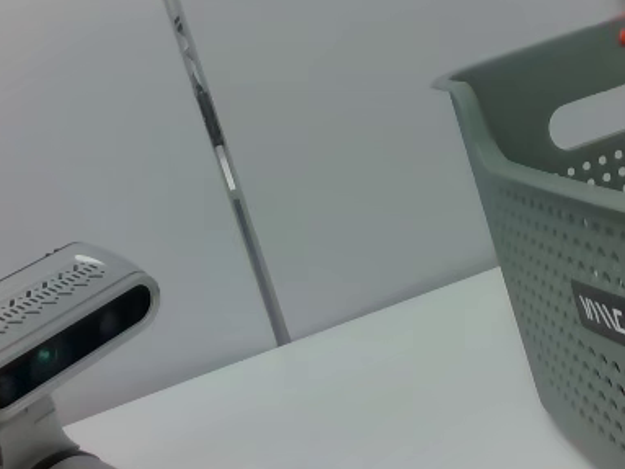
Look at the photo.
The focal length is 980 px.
Depth reading at the point at column 392, row 427? Report lengths in centimetres. 60.3
Determine whether the point at column 12, row 62 is positioned at a distance of less than 180 cm from the camera. Yes.
Of the two, the point at column 487, row 399 and the point at column 542, row 281, which is closest to the camera? point at column 542, row 281
